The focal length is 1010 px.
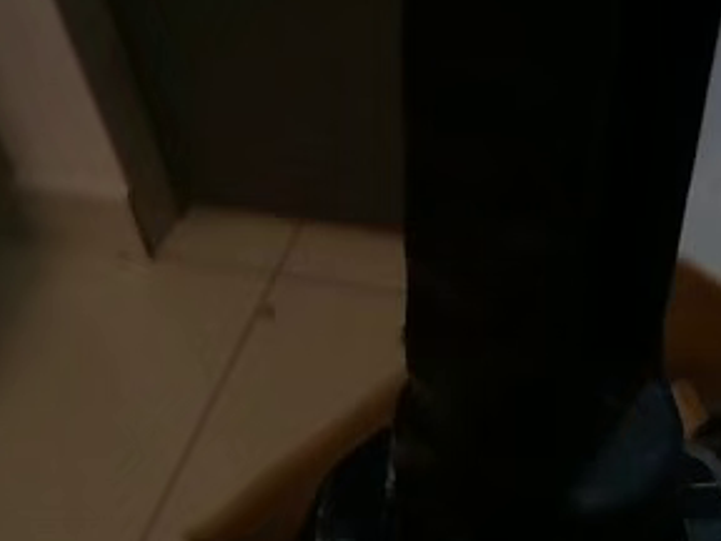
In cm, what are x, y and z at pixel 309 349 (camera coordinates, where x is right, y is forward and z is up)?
(-4.1, 85.8, -6.9)

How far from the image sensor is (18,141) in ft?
2.994

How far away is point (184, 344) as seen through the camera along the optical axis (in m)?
0.879

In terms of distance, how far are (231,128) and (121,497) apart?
331 mm

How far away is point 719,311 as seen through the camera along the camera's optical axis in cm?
65.9

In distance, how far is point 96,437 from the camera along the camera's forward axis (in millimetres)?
834

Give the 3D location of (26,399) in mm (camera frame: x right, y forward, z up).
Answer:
(-282, 866, -112)

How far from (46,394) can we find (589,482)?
855 millimetres

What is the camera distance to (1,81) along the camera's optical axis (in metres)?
0.867

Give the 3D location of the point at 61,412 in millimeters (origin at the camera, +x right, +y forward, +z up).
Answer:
(-249, 854, -121)

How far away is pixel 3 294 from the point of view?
3.094ft

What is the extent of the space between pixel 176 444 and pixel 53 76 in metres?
0.317

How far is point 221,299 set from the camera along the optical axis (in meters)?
0.908

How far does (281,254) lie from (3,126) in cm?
26.5

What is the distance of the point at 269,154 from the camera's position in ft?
2.976

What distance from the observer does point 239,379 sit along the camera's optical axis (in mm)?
848
